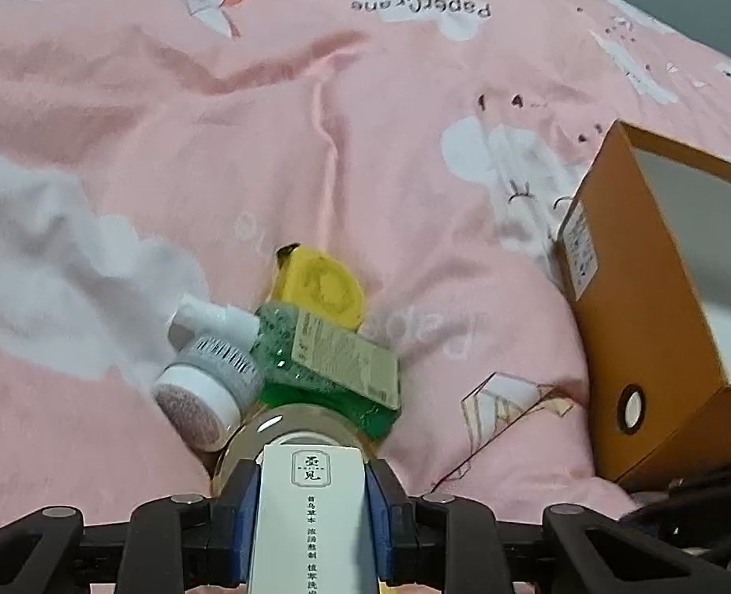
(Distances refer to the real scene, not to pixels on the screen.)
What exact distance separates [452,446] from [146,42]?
308 millimetres

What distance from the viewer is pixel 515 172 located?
431 mm

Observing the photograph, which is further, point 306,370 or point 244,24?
point 244,24

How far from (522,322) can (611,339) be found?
0.06m

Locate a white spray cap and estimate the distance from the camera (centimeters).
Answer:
(209, 315), 25.7 centimeters

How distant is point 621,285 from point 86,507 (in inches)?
11.71

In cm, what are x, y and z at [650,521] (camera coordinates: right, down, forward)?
(10.7, 8.0, 18.8)

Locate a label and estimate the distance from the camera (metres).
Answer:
[330, 359], 0.273 metres

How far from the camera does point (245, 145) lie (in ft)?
1.08

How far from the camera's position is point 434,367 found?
0.992ft

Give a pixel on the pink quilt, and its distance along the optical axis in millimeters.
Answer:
(80,124), 254 millimeters

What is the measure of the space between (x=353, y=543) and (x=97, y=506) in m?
0.09

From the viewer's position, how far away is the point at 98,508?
0.15 m

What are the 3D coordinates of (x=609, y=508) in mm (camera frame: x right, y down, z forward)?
(116, 96, 246)

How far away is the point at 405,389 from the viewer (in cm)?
29.9

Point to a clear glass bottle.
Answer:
(272, 435)

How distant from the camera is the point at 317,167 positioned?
0.38m

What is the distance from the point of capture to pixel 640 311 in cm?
29.9

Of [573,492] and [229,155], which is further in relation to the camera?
[229,155]

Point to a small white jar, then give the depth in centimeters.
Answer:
(201, 399), 22.4 centimeters

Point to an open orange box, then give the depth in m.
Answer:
(702, 313), 0.244 m

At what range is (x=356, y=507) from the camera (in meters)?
0.12

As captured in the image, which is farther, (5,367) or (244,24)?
(244,24)
